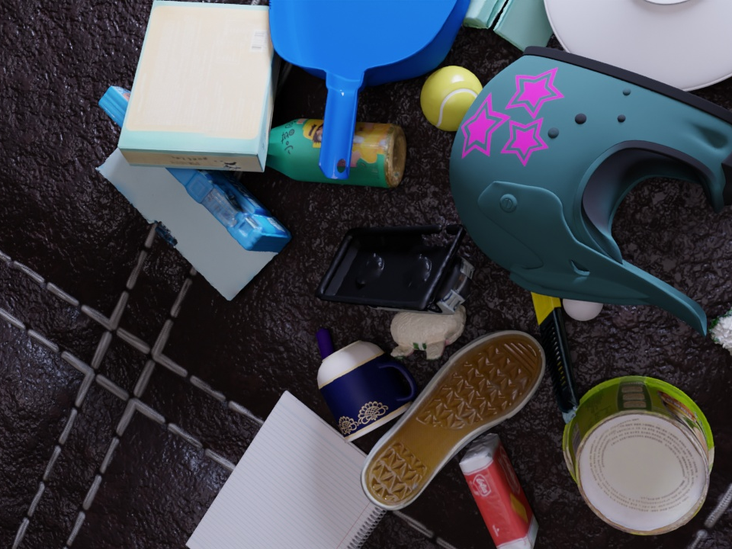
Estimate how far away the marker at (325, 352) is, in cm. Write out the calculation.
Edge pixels: (322, 328), (345, 433)
Real size parallel to the image plane ≈ 12.4 cm
Size in the image = √((345 - 322)² + (433 - 328)²) = 107 px
Focal length ≈ 700 px
Depth = focal length × real size / size in the image = 700 × 12.4 / 107 = 81.1 cm
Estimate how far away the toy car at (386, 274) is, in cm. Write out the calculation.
Edge pixels: (331, 262), (474, 271)
Real size parallel to the image plane ≈ 14.5 cm
Size in the image = √((474 - 331)² + (271 - 262)²) = 143 px
Depth = focal length × real size / size in the image = 700 × 14.5 / 143 = 71.0 cm
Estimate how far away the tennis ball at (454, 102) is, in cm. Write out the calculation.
Edge pixels: (465, 68), (431, 124)
Real size parallel to the image plane ≈ 6.8 cm
Size in the image = √((465 - 431)² + (124 - 68)²) = 66 px
Depth = focal length × real size / size in the image = 700 × 6.8 / 66 = 72.1 cm
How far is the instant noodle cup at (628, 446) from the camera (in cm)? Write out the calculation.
Edge pixels: (637, 375), (637, 535)
Real size parallel to the image plane ≈ 15.5 cm
Size in the image = 535 - 375 = 160 px
Depth = focal length × real size / size in the image = 700 × 15.5 / 160 = 67.8 cm
